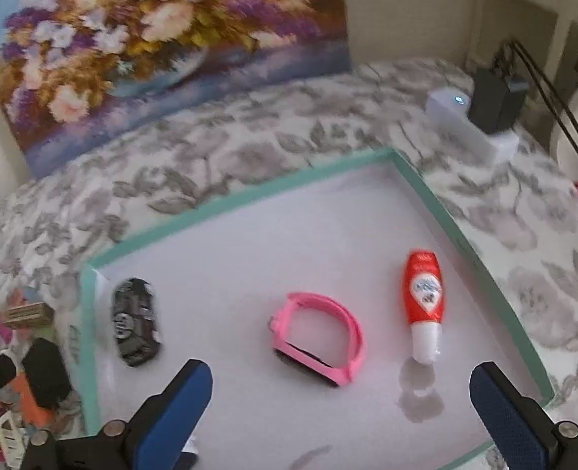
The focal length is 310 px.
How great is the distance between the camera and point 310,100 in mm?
378

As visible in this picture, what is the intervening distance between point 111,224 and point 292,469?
0.978 ft

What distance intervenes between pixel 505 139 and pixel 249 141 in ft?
0.914

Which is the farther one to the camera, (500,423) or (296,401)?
(296,401)

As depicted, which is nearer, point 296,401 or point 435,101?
point 296,401

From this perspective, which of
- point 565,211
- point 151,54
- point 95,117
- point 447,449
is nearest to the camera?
point 447,449

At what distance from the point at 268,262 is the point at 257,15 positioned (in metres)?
0.346

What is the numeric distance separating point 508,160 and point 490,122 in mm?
56

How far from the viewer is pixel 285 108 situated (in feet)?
1.232

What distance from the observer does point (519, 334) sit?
5.75 inches

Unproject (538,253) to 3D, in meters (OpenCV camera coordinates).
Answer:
(0.209, 0.010, 0.201)

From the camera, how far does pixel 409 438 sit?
0.477ft

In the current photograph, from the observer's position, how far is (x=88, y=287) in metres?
0.230

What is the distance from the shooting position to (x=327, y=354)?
187 mm

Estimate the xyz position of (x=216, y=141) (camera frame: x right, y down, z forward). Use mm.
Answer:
(-88, -112, 356)

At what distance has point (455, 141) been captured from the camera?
0.970 feet

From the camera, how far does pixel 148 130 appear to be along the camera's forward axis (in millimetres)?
420

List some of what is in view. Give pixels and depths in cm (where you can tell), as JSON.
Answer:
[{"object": "black plug", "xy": [482, 115], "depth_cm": 25.1}, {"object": "red bottle", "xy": [424, 302], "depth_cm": 17.6}, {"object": "teal-rimmed white tray", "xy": [252, 203], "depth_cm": 25.5}, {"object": "black toy car", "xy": [137, 322], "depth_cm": 20.0}, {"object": "pink wristband", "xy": [320, 341], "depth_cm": 19.4}, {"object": "flower painting", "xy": [156, 26]}]
